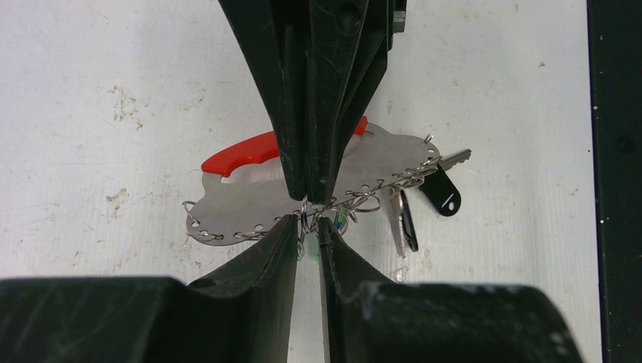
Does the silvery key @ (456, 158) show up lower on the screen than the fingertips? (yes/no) No.
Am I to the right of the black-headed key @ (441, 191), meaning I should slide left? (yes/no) no
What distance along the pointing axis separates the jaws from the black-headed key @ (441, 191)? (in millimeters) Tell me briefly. Approx. 65 millimeters.
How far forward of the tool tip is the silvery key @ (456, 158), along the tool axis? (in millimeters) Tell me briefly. 87 millimeters.
